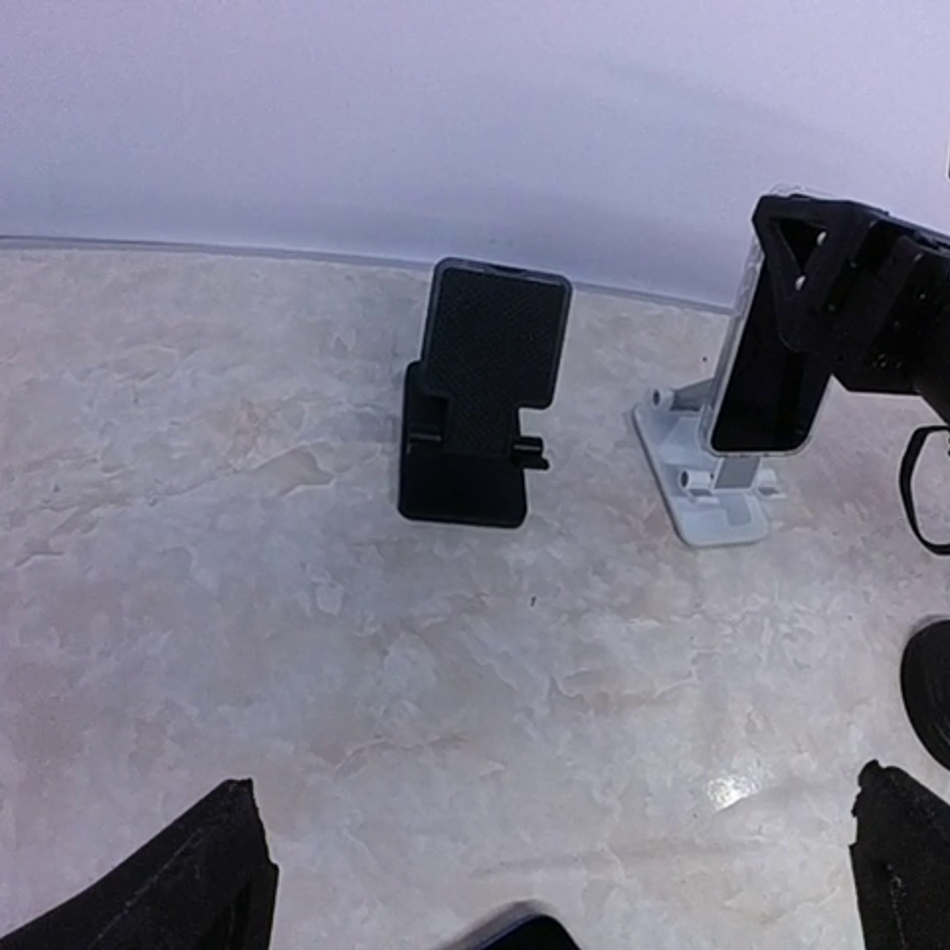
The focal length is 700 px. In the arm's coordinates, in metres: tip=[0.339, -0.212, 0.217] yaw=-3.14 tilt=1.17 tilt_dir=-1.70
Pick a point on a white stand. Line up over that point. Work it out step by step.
White stand: at (705, 485)
Going straight down, the gripper lands at: (407, 910)
Gap right in the picture ~ 0.152 m
Gap up in the picture ~ 0.238 m
Picture right, in the arm's axes = (cos(yaw), sin(yaw)) = (cos(-3.14), sin(-3.14)) = (-1.000, -0.002)
Picture up, in the arm's axes = (-sin(yaw), cos(yaw)) = (0.002, -1.000)
Move = gap right * picture right + gap up * picture up = 0.152 * (-1.000, -0.002) + 0.238 * (0.002, -1.000) = (-0.152, -0.238) m
New position = tip + move = (0.339, -0.212) + (-0.152, -0.238) = (0.187, -0.450) m
Distance to move = sqrt((-0.152)**2 + (-0.238)**2) = 0.282 m
Lined up before the move (within 0.02 m)? 0.282 >= 0.02, so no
